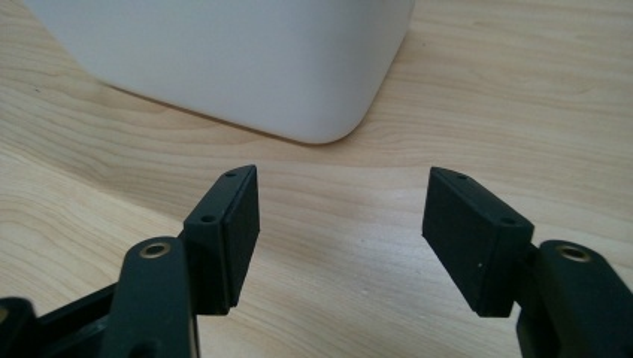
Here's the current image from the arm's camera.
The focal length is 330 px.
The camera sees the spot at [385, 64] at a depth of 0.216 metres.
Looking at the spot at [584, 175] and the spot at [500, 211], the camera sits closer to the spot at [500, 211].
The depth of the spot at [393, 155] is 0.208 metres.
